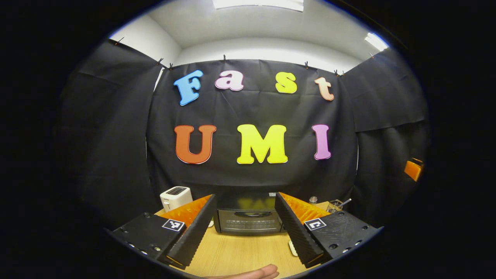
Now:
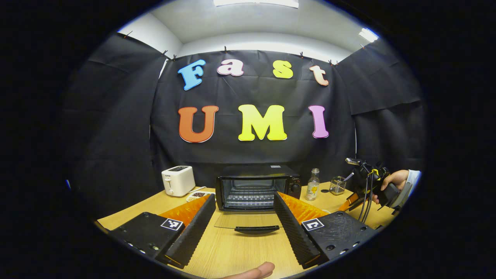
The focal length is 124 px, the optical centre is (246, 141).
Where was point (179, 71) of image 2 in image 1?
[175, 83]
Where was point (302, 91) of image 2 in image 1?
[306, 108]
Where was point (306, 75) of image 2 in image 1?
[311, 89]
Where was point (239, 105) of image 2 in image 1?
[238, 124]
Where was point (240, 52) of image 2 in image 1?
[240, 62]
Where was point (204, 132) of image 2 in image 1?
[202, 154]
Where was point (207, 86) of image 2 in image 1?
[204, 102]
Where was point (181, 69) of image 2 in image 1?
[177, 81]
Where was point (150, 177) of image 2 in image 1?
[149, 195]
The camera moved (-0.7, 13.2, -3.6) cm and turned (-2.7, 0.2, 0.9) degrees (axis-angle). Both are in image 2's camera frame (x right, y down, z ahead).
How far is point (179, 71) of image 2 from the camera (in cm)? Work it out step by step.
Same point in image 1: (175, 83)
Lens distortion: too large to triangulate
Depth: about 82.3 cm
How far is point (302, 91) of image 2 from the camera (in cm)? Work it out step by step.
Same point in image 1: (306, 108)
Lens distortion: too large to triangulate
Depth: about 83.4 cm
